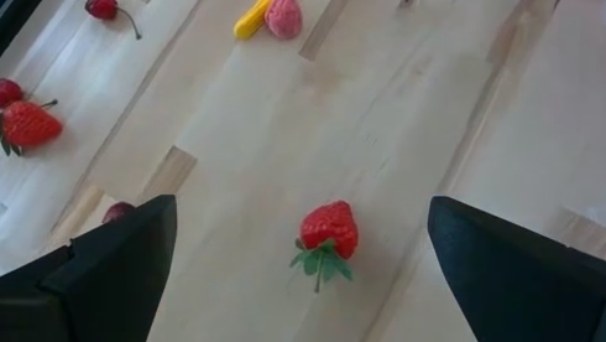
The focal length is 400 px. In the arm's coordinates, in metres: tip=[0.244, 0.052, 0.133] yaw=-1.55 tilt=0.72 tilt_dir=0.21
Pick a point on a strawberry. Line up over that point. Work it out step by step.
Strawberry: at (329, 231)
Spot straight below the gripper: (323, 251)
Error right in the image ~ 0.004 m
Error up in the image ~ 0.010 m
Image right, in the arm's axes = (cos(yaw), sin(yaw)) = (cos(-1.55), sin(-1.55)) = (0.021, -1.000)
Image up, in the arm's axes = (-sin(yaw), cos(yaw)) = (1.000, 0.021)
Move = error right * image right + error up * image up = 0.004 * (0.021, -1.000) + 0.010 * (1.000, 0.021) = (0.010, -0.004) m
Target = tip + move = (0.244, 0.052) + (0.010, -0.004) = (0.254, 0.048) m
Length of the move = sqrt(0.010**2 + (-0.004)**2) = 0.011 m
Lined up already (within 0.02 m)? 0.011 < 0.02, so yes
